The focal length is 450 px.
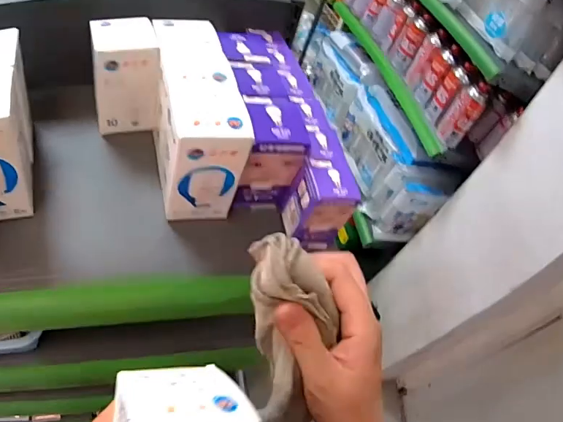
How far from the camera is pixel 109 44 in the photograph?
39.4 centimetres

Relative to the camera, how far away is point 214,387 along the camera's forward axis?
26.1 centimetres

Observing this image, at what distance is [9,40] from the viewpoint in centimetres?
34.4

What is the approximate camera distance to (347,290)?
317 mm

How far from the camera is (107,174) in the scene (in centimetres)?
46.0

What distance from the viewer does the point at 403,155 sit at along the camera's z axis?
1.385 metres

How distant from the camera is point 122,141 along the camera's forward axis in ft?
1.564

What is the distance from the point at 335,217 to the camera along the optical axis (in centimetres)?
41.7
